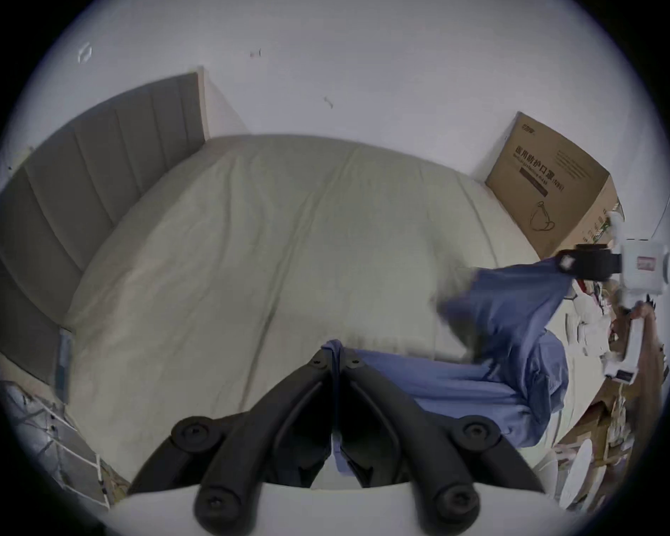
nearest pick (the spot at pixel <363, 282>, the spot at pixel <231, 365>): the spot at pixel <231, 365>
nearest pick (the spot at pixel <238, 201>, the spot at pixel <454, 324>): the spot at pixel <454, 324>
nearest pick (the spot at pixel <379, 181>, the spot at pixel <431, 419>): the spot at pixel <431, 419>
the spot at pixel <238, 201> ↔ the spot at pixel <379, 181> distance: 41.0 centimeters
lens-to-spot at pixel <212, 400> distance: 18.9 centimeters
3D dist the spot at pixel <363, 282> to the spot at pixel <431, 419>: 28.5 centimeters
